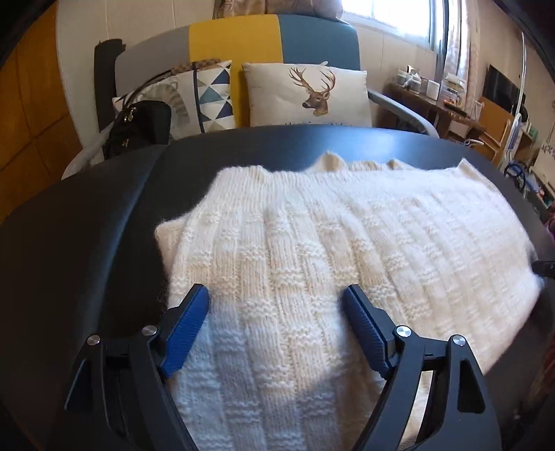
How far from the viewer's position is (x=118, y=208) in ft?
0.73

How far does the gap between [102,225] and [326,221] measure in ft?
0.85

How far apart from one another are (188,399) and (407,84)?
148.8 centimetres

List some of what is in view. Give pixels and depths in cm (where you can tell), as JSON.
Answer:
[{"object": "black handbag", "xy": [139, 125], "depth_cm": 53.8}, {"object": "cluttered wooden desk", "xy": [432, 104], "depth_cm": 72.2}, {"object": "deer cushion", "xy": [309, 94], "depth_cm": 65.5}, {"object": "black padded table", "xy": [87, 243]}, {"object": "cream knitted sweater", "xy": [312, 243], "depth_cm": 12.9}, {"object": "triangle-pattern cushion", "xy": [212, 94], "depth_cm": 61.1}]

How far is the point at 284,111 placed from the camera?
2.229 feet

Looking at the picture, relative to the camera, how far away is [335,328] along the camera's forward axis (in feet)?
0.31

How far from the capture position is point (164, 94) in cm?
57.5

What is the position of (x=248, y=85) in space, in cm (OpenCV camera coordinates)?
(-10.1, -55.1, 67.5)

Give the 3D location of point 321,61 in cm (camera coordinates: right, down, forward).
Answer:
(19.8, -71.5, 67.8)

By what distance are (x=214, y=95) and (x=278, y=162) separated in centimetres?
56.4

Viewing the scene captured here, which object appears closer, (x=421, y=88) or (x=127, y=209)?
(x=127, y=209)

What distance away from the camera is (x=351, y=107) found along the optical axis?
70.3cm

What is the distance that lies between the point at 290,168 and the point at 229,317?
19.8cm

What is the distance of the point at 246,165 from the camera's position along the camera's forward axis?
261 millimetres

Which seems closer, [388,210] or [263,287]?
[263,287]

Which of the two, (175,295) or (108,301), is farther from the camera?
(108,301)

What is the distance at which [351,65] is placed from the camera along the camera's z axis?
0.70 m

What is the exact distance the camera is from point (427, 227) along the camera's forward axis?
0.13 m
